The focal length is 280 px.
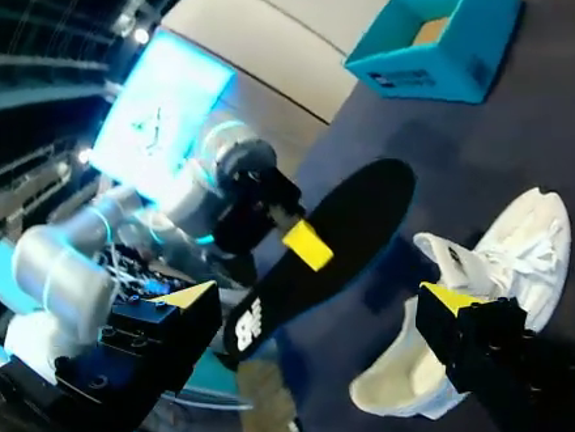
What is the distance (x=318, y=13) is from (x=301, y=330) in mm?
2212

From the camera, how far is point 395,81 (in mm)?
508

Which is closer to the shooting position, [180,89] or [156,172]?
[180,89]

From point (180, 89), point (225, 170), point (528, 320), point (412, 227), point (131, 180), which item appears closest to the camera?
point (528, 320)

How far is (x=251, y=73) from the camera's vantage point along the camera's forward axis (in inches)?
68.59

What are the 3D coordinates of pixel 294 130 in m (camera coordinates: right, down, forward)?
(0.047, -0.627, 1.957)

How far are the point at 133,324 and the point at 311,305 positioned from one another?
0.513 feet

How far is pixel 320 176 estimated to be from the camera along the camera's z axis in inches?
31.11

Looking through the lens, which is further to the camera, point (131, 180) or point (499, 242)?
point (131, 180)

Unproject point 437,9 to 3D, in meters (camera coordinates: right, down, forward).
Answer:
(0.376, -0.529, 0.484)

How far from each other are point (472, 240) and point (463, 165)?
0.413 ft

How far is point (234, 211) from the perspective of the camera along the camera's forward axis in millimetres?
296

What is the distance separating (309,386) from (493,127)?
1.776 ft

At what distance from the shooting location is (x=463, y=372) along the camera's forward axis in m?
0.061

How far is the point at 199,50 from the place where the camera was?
4.851 feet

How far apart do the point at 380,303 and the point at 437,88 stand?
393 millimetres

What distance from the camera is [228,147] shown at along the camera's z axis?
349 millimetres

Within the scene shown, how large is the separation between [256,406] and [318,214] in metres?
2.200

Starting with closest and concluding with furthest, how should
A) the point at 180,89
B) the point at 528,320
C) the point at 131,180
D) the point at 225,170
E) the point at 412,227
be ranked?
the point at 528,320, the point at 225,170, the point at 412,227, the point at 180,89, the point at 131,180

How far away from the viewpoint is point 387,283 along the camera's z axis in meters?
0.404

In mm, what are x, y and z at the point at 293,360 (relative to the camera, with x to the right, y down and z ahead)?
(5, 301, 517)

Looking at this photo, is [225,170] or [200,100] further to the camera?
[200,100]

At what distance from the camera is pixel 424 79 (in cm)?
41.4
